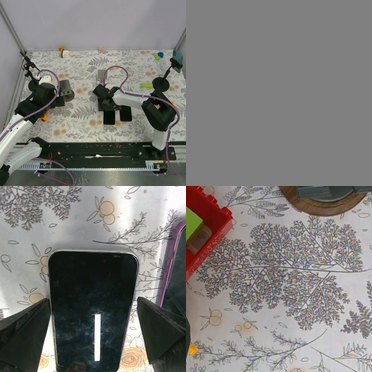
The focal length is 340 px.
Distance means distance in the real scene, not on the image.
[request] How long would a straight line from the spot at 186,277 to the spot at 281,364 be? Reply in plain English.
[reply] Approximately 11.9 centimeters.
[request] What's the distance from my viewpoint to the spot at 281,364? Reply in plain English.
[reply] Somewhere near 32.3 centimeters.
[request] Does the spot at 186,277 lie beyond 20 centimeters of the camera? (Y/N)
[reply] Y
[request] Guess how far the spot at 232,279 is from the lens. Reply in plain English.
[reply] Around 32.2 centimeters.
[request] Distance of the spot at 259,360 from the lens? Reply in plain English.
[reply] It's roughly 32.3 centimeters from the lens.
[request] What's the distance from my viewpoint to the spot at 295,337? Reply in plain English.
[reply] Roughly 32.3 centimeters.
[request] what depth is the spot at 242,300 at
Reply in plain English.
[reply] Close to 32.2 centimeters.
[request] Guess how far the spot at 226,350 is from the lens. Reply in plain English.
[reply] I'd estimate 32.2 centimeters.
